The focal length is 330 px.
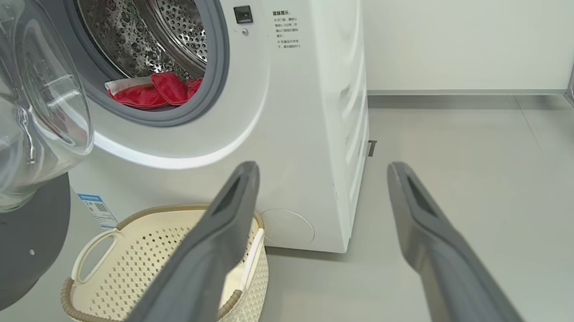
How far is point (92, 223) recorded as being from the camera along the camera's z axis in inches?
32.73

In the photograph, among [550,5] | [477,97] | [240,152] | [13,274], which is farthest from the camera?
[477,97]

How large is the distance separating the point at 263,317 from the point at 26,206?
1.187 feet

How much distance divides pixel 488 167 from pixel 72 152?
2.582ft

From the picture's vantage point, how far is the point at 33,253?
1.112 feet

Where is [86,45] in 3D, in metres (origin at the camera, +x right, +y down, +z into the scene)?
(-0.345, -0.200, 0.587)

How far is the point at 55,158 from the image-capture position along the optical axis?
351 millimetres

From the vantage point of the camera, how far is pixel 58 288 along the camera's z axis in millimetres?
675

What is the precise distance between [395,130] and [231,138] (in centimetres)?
58.3

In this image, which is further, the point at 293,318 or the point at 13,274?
the point at 293,318

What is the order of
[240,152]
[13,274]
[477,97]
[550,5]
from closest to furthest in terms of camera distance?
[13,274], [240,152], [550,5], [477,97]

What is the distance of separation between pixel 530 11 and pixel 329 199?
741 mm

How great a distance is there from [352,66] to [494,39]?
500 millimetres

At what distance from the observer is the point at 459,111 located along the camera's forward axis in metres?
0.958

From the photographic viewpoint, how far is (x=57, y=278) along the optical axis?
69.8 centimetres

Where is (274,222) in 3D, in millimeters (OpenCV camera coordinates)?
(-22, 109, 584)

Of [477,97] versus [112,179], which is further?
[477,97]

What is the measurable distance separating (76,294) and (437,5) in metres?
0.974

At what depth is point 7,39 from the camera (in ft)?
1.126

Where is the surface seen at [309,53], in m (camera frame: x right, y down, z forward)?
(0.027, -0.130, 0.397)

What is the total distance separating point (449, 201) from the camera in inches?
26.13

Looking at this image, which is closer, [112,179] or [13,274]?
[13,274]

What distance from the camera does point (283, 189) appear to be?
0.533 meters
